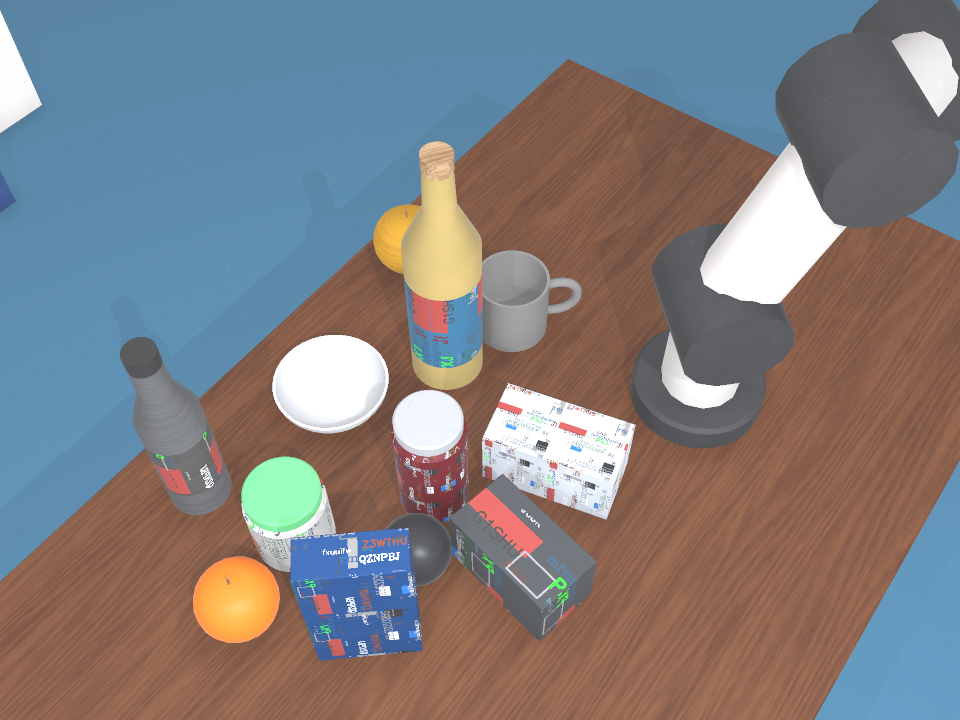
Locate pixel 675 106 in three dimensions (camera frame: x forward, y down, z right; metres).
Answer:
(2.454, -0.594, 0.458)

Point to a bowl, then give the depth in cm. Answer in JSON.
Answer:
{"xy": [330, 383], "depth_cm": 110.9}

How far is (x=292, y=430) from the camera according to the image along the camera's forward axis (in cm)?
108.0

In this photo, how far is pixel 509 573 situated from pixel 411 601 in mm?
100

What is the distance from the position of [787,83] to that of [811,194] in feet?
0.297

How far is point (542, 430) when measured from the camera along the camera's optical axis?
0.991m

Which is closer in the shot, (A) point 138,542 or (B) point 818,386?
(A) point 138,542

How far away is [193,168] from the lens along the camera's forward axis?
7.688 ft

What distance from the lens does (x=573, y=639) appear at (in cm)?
94.9

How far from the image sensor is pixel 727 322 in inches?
35.78

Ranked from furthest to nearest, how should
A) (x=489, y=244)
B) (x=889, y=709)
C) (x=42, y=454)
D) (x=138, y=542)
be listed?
(x=42, y=454)
(x=889, y=709)
(x=489, y=244)
(x=138, y=542)

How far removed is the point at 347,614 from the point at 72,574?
305 mm

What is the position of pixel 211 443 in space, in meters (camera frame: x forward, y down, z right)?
(0.966, 0.077, -0.248)

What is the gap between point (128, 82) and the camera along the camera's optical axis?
2515 mm

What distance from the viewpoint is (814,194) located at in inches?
32.63

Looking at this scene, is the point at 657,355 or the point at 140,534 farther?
the point at 657,355

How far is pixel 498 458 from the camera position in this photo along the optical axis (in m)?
1.005

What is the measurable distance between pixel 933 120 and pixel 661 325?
0.436 m
